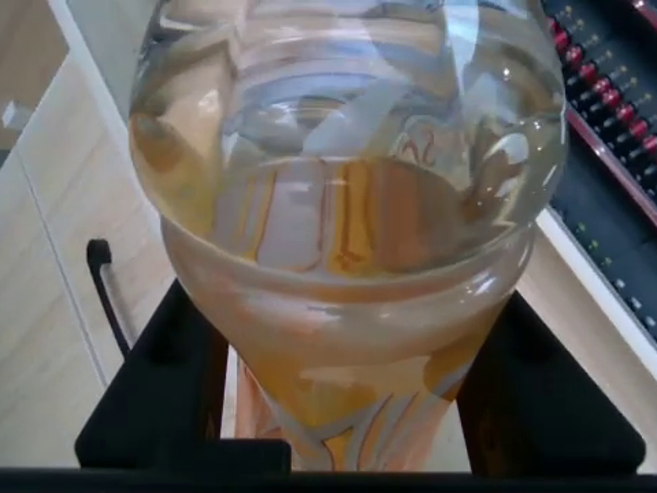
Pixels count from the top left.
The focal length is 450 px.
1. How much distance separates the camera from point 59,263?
39.9 cm.
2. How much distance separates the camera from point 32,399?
45.6 cm.
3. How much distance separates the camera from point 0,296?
48.2 cm.
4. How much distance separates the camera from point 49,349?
42.5 cm.
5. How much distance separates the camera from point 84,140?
35.4 cm.
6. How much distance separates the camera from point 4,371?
48.3 cm.
